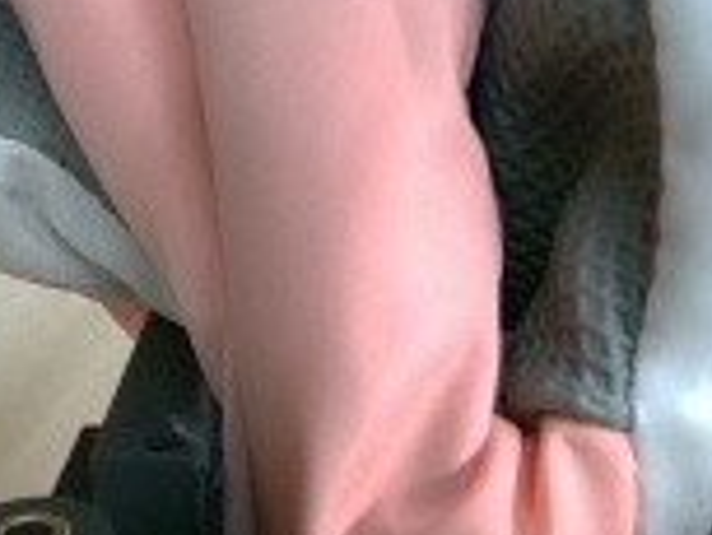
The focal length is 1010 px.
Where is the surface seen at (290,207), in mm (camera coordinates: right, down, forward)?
(-5, -4, 70)

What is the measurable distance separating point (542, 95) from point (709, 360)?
0.02 m

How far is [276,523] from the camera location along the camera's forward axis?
72 millimetres

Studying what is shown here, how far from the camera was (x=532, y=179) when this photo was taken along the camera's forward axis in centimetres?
8.0

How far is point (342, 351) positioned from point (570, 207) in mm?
21

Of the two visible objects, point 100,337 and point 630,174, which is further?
point 100,337

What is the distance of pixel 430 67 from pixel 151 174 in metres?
0.02

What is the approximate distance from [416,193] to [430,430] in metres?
0.02

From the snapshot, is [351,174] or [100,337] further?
[100,337]

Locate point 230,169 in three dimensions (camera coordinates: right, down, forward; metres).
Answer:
(-0.009, -0.007, 0.073)

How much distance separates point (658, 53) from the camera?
6.6 centimetres

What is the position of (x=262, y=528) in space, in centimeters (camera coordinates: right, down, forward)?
(-0.7, 2.0, 7.5)

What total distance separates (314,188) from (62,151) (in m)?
0.03

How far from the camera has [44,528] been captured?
7.1cm

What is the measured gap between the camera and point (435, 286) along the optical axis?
0.07 metres

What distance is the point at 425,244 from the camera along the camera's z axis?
7.0 centimetres

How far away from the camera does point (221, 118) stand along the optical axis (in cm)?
7.3

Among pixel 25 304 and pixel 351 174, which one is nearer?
pixel 351 174

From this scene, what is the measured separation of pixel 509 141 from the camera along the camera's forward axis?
0.08m

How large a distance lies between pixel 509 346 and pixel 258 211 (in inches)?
0.86

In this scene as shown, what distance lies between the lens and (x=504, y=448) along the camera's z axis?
0.232 feet
